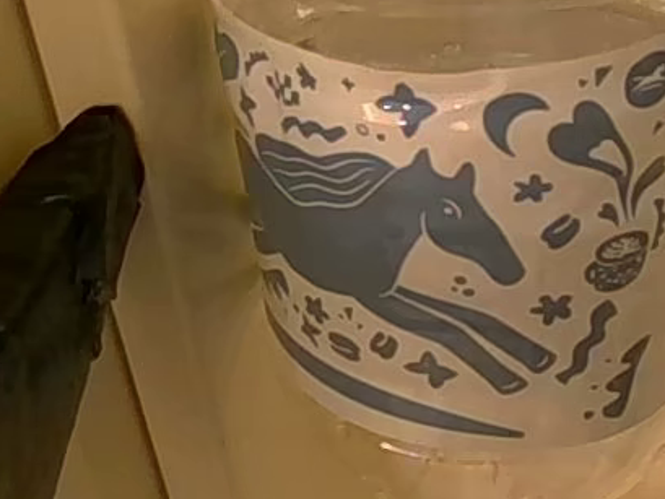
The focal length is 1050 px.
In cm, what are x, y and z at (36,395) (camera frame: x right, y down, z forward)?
(-2.5, 1.3, 9.5)

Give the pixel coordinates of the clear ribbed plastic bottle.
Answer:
[480, 108]

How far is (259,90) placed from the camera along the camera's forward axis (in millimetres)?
120

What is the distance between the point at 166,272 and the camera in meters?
0.14

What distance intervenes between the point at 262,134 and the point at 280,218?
0.037ft

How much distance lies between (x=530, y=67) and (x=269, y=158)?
0.04m

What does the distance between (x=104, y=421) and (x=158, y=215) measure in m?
0.03

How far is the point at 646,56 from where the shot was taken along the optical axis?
0.340 ft

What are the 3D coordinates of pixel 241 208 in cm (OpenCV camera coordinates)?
(-1.3, -0.6, 15.3)

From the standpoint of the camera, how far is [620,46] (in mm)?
102

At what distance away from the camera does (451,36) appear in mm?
106

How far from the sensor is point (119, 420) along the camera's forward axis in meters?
0.15

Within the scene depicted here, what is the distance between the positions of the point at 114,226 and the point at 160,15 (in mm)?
28

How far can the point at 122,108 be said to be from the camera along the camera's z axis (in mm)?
128

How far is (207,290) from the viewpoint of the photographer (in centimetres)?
14.7
